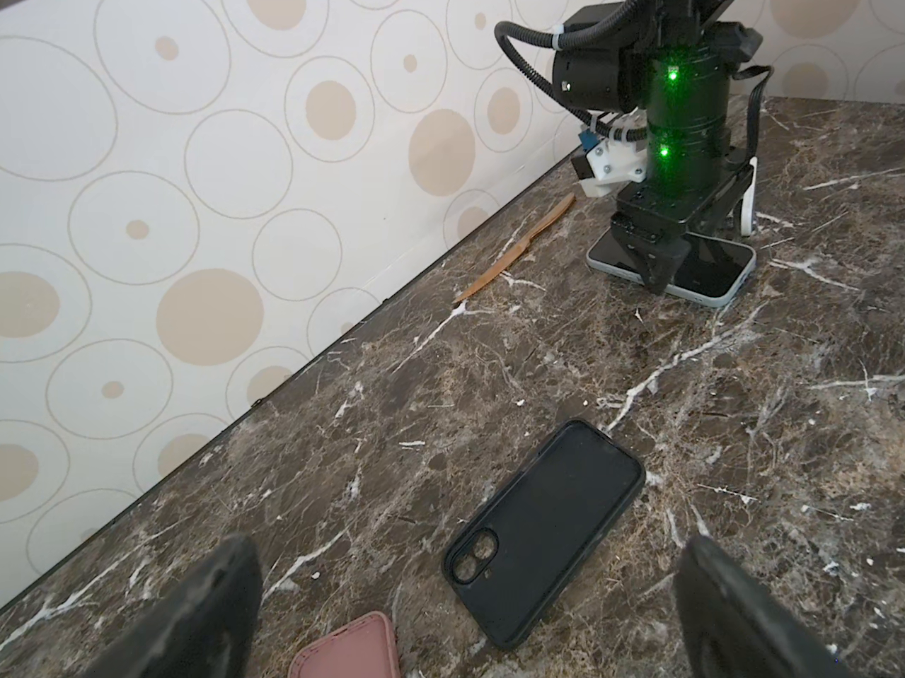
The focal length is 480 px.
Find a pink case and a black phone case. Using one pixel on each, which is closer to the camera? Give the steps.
Pink case: pixel (344, 671), depth ≈ 31.4 cm
Black phone case: pixel (566, 497), depth ≈ 34.6 cm
Comparison: 31.4 < 34.6
Closer to the camera: pink case
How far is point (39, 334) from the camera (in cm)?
43.6
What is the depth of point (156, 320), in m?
0.489
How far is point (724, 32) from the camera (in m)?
0.310
